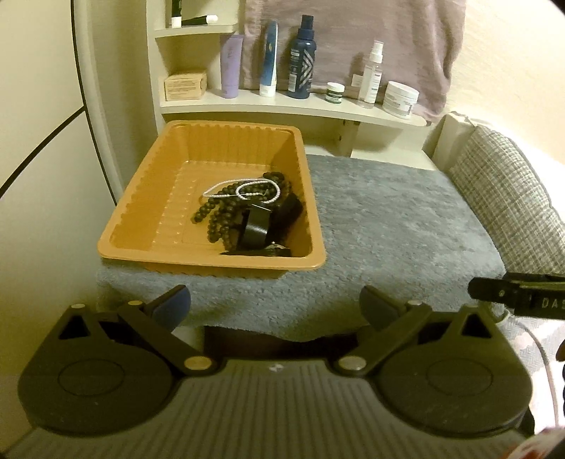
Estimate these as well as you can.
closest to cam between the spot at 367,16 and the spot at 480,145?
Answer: The spot at 367,16
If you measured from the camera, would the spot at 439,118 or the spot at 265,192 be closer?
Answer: The spot at 265,192
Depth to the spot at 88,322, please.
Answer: 6.4 centimetres
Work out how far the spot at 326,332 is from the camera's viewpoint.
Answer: 25.9 centimetres
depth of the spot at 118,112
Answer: 45.0 centimetres
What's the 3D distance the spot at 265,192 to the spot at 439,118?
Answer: 45.9 centimetres
